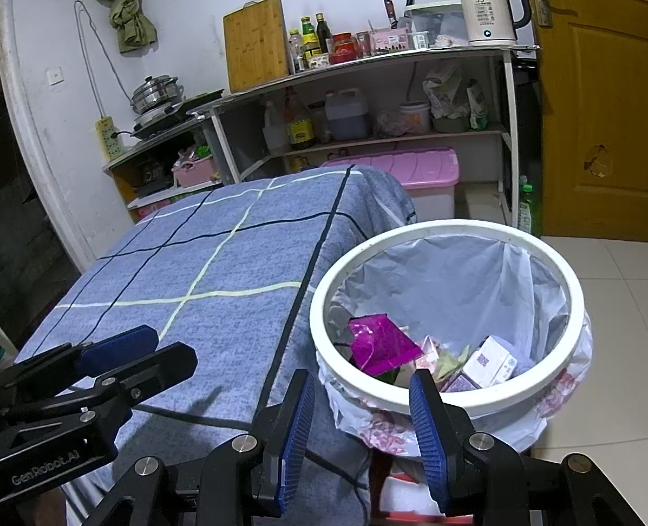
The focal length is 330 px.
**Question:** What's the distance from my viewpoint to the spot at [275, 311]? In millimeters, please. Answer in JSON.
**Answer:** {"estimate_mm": 305}

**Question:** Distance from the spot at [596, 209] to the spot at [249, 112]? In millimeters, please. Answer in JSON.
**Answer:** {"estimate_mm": 1456}

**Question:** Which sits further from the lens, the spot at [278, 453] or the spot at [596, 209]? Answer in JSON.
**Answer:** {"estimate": "spot at [596, 209]"}

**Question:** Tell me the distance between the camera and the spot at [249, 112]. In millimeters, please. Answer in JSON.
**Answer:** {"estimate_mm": 1335}

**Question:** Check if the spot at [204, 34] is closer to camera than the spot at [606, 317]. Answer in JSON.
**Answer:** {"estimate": false}

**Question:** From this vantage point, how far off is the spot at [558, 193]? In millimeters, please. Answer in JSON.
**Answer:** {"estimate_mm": 962}

